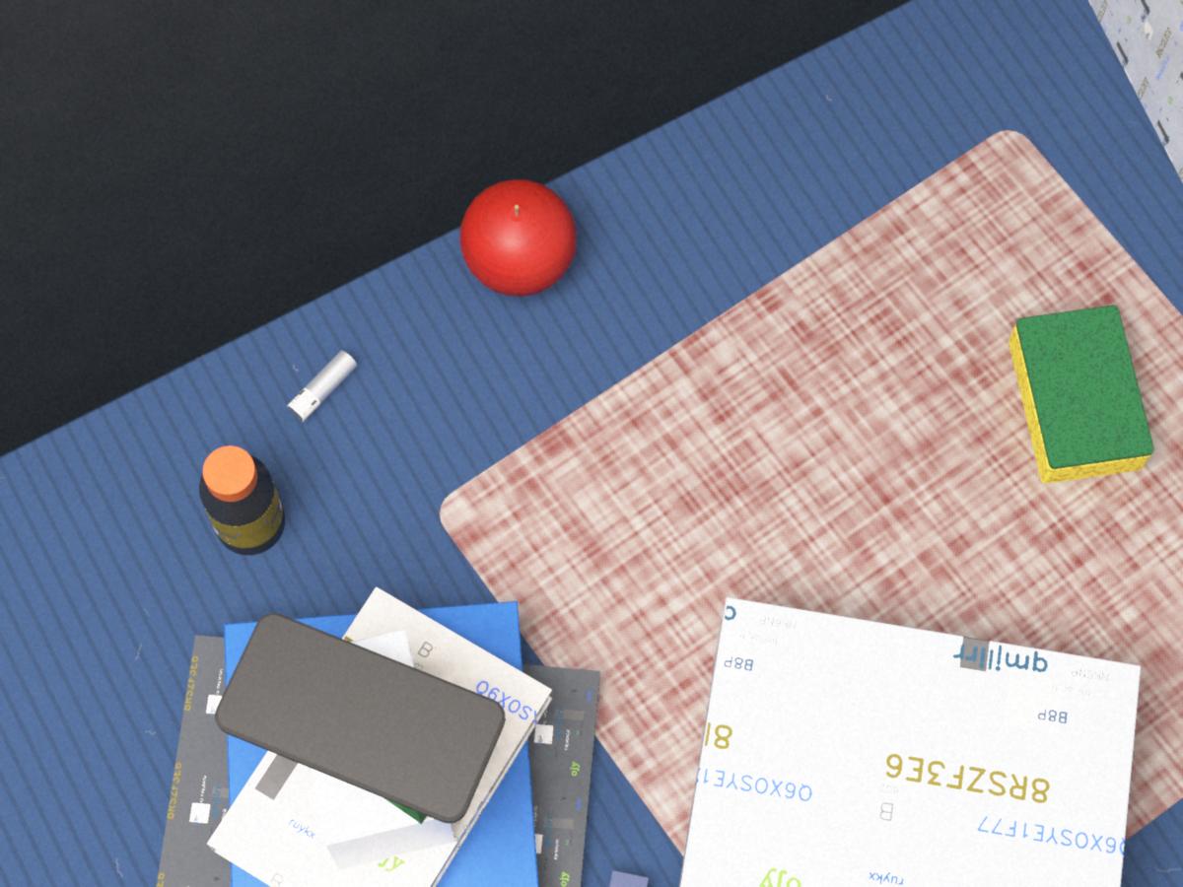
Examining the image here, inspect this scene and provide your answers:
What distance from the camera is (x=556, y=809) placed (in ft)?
4.517

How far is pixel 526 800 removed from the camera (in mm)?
1348

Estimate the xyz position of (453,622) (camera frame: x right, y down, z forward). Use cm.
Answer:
(-8.1, 10.6, 138.5)

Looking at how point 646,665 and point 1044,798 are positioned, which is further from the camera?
point 646,665

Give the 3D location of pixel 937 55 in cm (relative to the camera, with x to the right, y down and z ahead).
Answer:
(23.2, -26.0, 157.0)

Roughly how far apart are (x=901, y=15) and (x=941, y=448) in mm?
313

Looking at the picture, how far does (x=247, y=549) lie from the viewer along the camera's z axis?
56.43 inches

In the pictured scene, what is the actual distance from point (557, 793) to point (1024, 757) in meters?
0.273

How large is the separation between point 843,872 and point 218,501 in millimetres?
420

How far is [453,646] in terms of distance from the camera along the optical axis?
1359 millimetres

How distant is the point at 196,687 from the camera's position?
140.2 centimetres

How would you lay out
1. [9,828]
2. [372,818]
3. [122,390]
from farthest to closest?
1. [122,390]
2. [9,828]
3. [372,818]

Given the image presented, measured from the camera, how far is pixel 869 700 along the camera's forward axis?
52.29 inches

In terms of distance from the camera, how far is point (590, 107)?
1884 millimetres

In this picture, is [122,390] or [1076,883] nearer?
[1076,883]

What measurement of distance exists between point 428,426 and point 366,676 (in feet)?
0.941

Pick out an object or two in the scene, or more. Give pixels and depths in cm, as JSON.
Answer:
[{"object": "phone", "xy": [361, 717], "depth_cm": 121.3}, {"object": "sponge", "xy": [1080, 394], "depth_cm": 144.8}]

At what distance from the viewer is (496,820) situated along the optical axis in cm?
134.3
